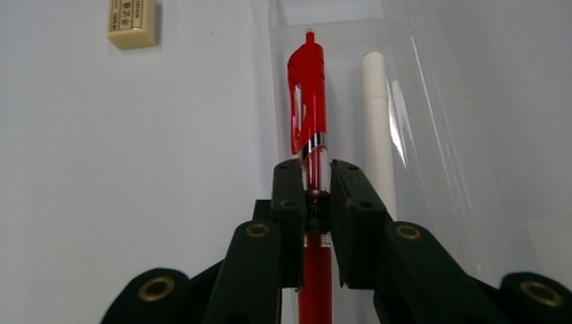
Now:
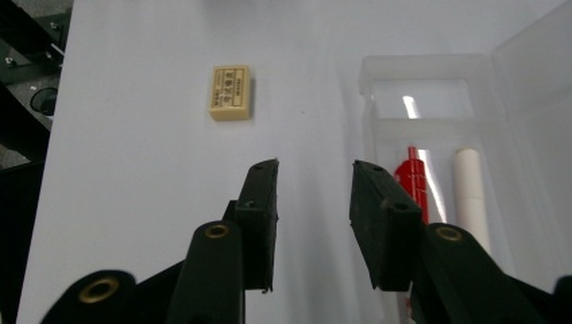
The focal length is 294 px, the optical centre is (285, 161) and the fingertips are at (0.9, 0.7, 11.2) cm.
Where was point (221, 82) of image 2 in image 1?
[118, 5]
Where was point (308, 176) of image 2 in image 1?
[218, 109]
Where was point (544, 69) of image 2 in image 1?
out of view
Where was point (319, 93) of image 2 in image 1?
[228, 13]
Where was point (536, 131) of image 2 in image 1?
[435, 26]
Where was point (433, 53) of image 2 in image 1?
out of view
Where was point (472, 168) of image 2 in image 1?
[376, 69]
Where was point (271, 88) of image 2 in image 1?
[179, 12]
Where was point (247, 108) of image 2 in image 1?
[151, 33]
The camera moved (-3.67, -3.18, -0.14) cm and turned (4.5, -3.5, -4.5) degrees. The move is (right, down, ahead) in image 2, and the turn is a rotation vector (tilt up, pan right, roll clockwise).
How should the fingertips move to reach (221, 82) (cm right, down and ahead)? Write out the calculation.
In image 1: (118, 5)
Lens distortion: small
Without the rotation = (118, 5) rotated by (-4.5, 3.5, 4.5) degrees = (158, 27)
Disparity in x = 158 - 221 = -63 px
Pixels from centre = 158 - 285 = -127 px
Depth = (focal length × move right - pixels from centre × move ahead) / disparity = (294 × (-3.67) - (-127) × (-0.14)) / (-63) = (-1078.98 - 17.78) / (-63) = -1096.76 / (-63) = 17.4 cm
Right of the camera = (x - centre x) × depth / focal length = (221 - 285) × 17.4 / 294 = -3.8 cm
Down from the camera = (y - centre y) × depth / focal length = (82 - 161) × 17.4 / 294 = -4.7 cm
Offset = (right, down, depth) - fingertips = (-3.8, -4.7, 17.4) - (0.9, 0.7, 11.2) = (-4.7, -5.4, 6.2) cm
Would the fingertips close on that exact spot? no
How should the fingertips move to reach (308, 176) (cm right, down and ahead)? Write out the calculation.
In image 1: (218, 109)
Lens distortion: small
Without the rotation = (218, 109) rotated by (-4.5, 3.5, 4.5) degrees = (241, 129)
Disparity in x = 241 - 308 = -67 px
Pixels from centre = 241 - 285 = -44 px
Depth = (focal length × move right - pixels from centre × move ahead) / disparity = (294 × (-3.67) - (-44) × (-0.14)) / (-67) = (-1078.98 - 6.16) / (-67) = -1085.14 / (-67) = 16.2 cm
Right of the camera = (x - centre x) × depth / focal length = (308 - 285) × 16.2 / 294 = 1.3 cm
Down from the camera = (y - centre y) × depth / focal length = (176 - 161) × 16.2 / 294 = 0.8 cm
Offset = (right, down, depth) - fingertips = (1.3, 0.8, 16.2) - (0.9, 0.7, 11.2) = (0.4, 0.1, 5.0) cm
Would the fingertips close on that exact spot? no
